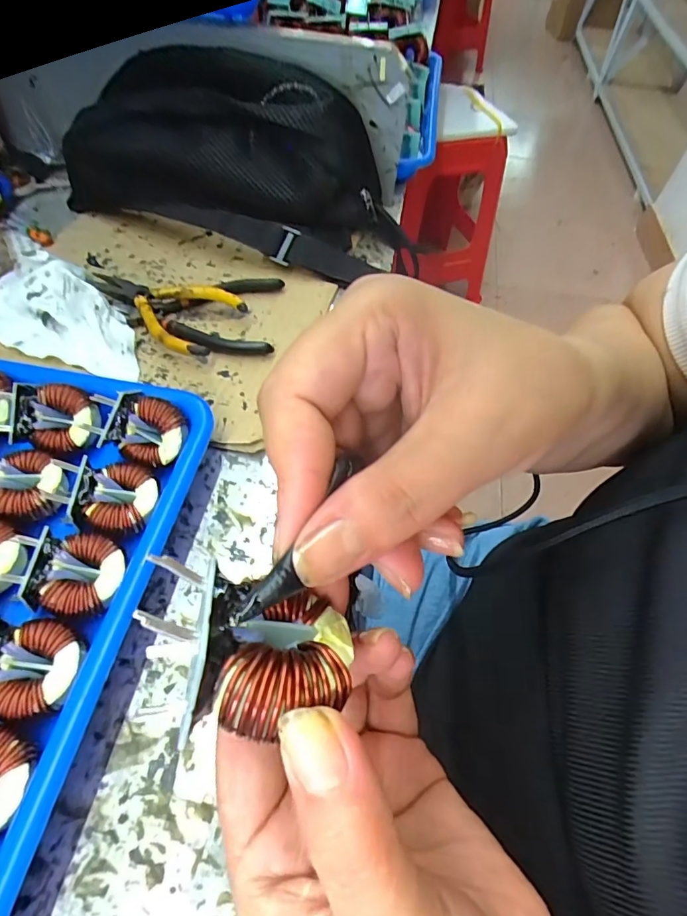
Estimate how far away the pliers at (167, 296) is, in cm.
35.6
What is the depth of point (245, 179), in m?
0.356
